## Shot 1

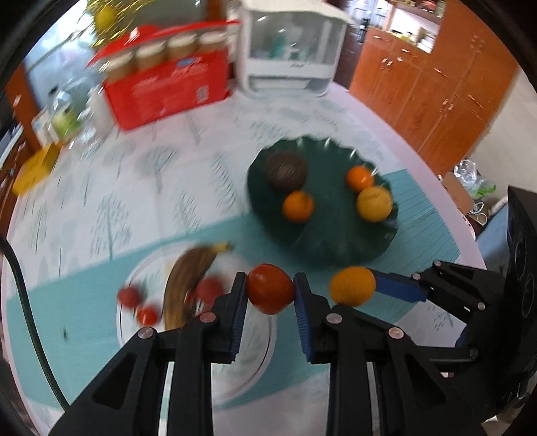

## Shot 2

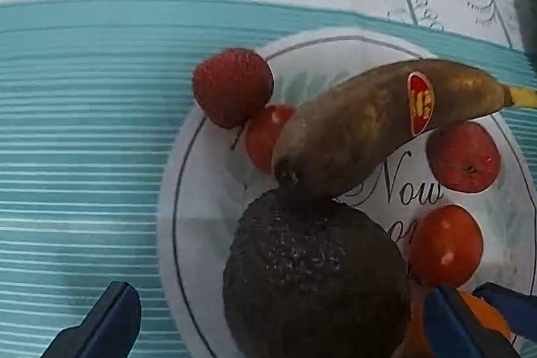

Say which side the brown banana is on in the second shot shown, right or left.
right
